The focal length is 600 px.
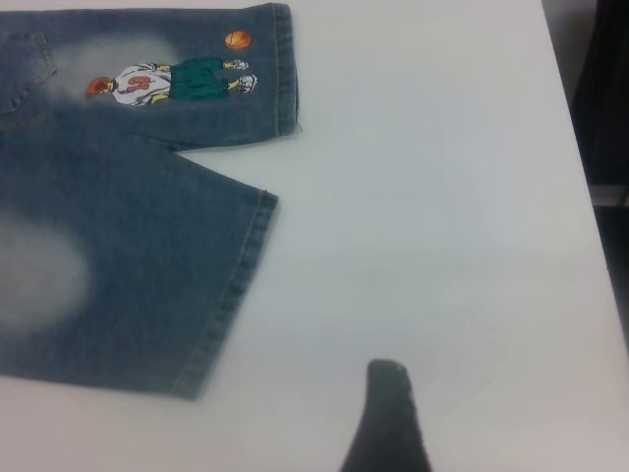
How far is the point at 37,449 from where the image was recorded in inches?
16.31

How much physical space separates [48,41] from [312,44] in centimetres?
27.1

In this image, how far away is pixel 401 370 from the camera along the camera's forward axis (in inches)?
16.36

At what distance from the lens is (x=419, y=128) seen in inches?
20.72

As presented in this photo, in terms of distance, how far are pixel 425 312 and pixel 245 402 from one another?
0.144m

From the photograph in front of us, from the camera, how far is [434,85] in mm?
551

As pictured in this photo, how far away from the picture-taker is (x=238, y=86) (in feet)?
1.853

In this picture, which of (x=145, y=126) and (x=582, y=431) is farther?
(x=145, y=126)

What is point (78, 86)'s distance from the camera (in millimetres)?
582

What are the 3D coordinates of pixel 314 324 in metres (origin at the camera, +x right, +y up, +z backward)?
(0.004, -0.062, -0.443)

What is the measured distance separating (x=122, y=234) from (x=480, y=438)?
314 mm

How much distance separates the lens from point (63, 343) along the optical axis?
1.486ft

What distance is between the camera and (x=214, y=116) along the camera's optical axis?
0.548m

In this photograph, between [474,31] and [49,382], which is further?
[474,31]

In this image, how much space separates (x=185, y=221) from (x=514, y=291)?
26.4 centimetres

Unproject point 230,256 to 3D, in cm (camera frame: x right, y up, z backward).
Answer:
(-6.2, -1.2, -47.4)

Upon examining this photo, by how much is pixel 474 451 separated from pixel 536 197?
0.207m

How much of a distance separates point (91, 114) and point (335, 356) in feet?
1.067

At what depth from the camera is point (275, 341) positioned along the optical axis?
439 millimetres

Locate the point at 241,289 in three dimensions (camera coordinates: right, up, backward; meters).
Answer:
(-0.052, -0.037, -0.459)

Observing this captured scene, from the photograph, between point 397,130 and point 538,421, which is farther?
point 397,130
